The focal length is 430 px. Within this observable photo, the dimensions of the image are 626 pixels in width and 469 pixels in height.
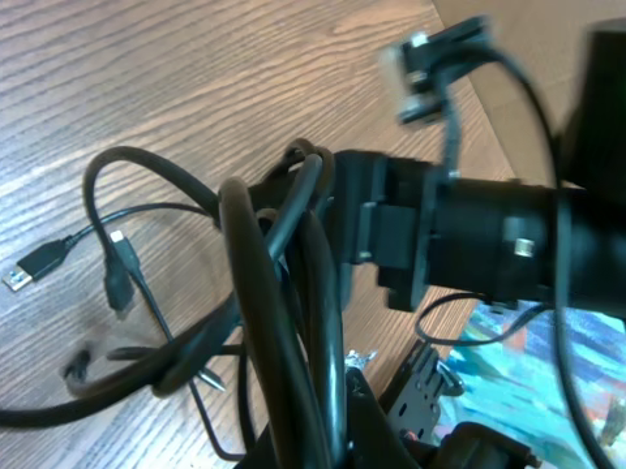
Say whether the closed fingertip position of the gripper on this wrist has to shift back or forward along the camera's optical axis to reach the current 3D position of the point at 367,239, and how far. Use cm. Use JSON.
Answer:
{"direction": "forward", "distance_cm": 8.6}

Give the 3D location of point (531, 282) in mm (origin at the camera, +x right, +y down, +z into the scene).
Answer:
(96, 21, 180)

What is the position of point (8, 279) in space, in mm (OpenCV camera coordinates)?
(-199, 29, 287)

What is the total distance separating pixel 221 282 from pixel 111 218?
101 millimetres

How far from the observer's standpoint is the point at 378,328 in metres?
0.480

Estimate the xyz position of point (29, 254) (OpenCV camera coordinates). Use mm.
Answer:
(-191, 14, 295)

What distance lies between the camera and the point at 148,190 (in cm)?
35.0

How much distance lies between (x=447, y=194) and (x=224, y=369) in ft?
0.849

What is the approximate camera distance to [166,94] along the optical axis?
0.372 m

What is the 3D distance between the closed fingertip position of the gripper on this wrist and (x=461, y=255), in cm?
11.2

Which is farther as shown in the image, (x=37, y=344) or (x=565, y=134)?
(x=37, y=344)

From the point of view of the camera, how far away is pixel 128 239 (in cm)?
33.5

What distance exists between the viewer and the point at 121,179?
1.112ft

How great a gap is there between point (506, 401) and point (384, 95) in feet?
3.196

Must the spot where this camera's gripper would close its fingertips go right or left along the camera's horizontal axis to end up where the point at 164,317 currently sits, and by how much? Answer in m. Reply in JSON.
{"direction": "left", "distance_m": 0.121}

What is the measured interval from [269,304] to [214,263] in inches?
12.42

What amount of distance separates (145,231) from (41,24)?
0.168 meters

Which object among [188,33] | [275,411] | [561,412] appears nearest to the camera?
[275,411]

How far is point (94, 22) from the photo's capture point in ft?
1.130

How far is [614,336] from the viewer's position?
0.814 m

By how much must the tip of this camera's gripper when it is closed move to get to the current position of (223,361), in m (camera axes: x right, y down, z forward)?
(-0.080, 0.075, 0.271)

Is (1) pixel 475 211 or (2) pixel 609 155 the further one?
(1) pixel 475 211

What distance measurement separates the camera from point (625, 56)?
0.443 feet

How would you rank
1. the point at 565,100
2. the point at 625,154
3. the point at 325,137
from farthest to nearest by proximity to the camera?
the point at 565,100
the point at 325,137
the point at 625,154

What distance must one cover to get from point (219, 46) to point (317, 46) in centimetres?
12.9

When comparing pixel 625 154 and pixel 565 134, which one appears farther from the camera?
pixel 565 134

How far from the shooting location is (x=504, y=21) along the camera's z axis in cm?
61.1
